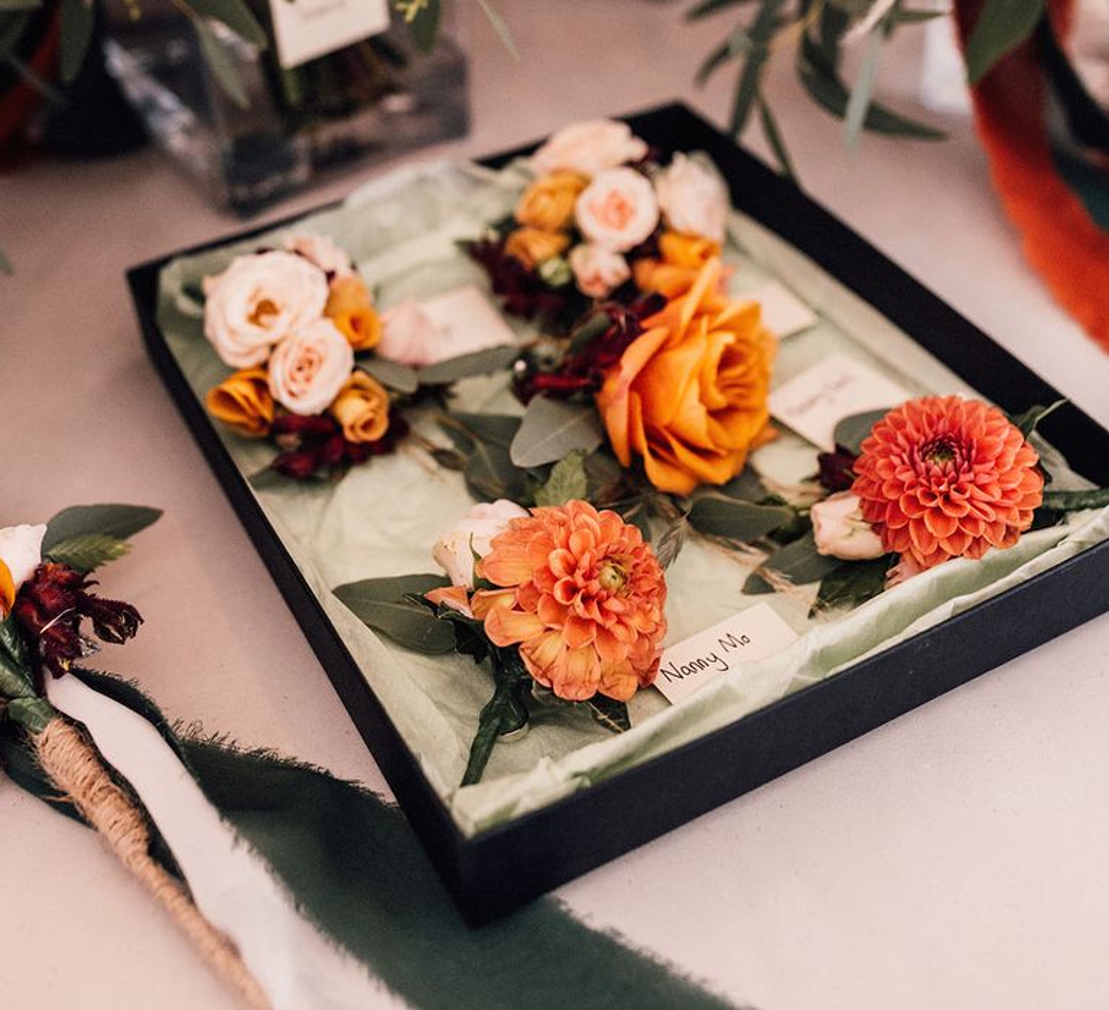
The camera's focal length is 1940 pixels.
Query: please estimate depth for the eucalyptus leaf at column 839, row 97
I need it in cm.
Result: Around 79.2 centimetres.
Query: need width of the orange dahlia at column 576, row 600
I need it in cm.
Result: Around 6.3 centimetres.
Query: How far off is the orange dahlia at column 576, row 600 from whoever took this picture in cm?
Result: Around 57.4 centimetres.
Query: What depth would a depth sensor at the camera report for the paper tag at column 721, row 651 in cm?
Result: Around 63.2 centimetres.
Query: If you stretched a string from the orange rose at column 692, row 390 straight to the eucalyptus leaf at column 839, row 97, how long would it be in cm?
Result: Around 20.1 centimetres.
